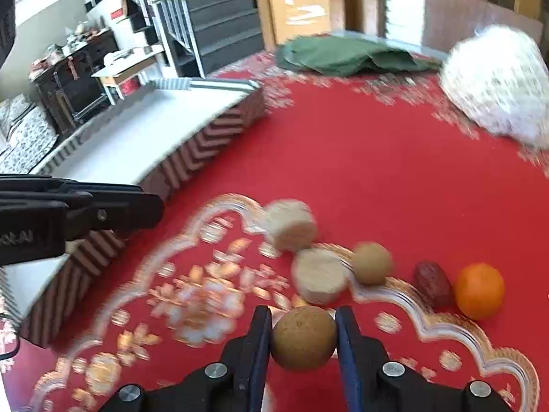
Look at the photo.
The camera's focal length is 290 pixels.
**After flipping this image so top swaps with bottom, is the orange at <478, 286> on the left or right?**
right

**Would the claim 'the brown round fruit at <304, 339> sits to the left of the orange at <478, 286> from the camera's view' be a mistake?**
no

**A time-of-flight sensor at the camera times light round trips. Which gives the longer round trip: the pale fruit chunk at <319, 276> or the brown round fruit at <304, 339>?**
the pale fruit chunk

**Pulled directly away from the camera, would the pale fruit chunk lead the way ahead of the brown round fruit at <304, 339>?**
yes

